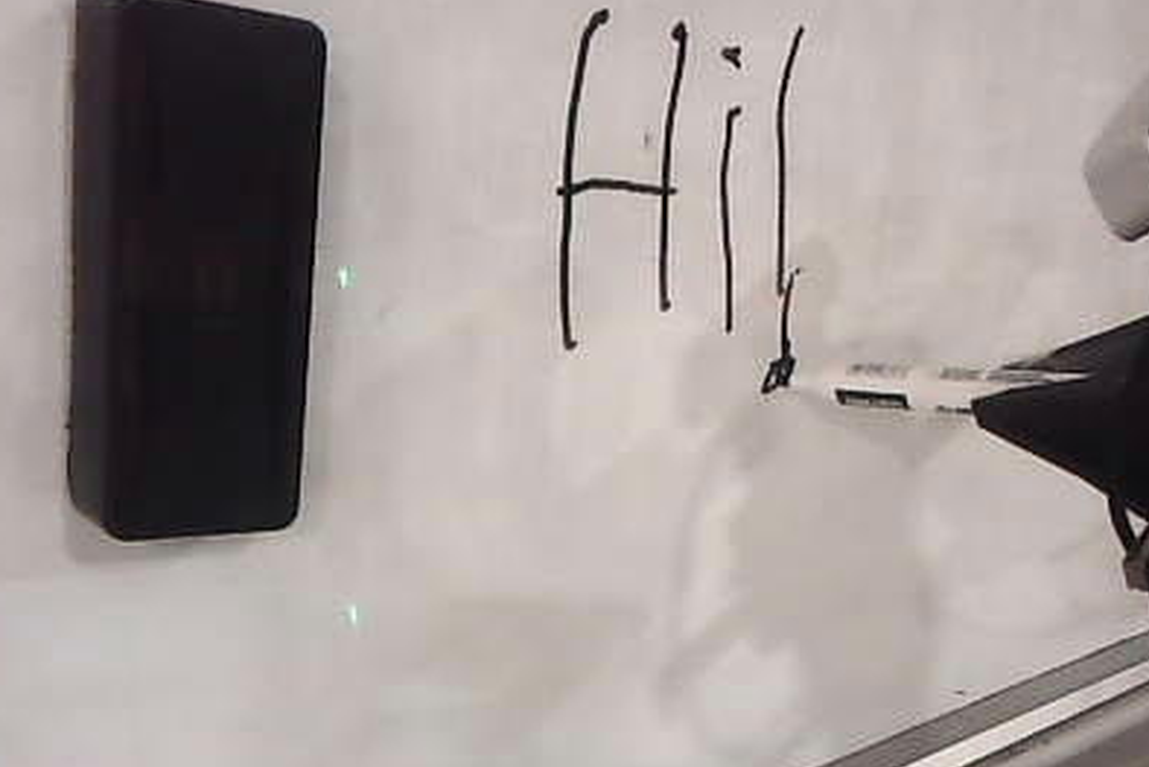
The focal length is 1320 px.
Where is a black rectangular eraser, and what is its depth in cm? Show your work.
Position in the image: (196, 91)
Edge pixels: (174, 535), (202, 2)
Apparent span = sqrt((202 - 174)^2 + (535 - 2)^2) = 534 px
Real span ≈ 12.4 cm
Depth = focal length * real span / apparent span = 1320 * 12.4 / 534 = 30.7 cm
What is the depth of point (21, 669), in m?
0.338
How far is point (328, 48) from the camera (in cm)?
33.6
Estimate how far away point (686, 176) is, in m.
0.420
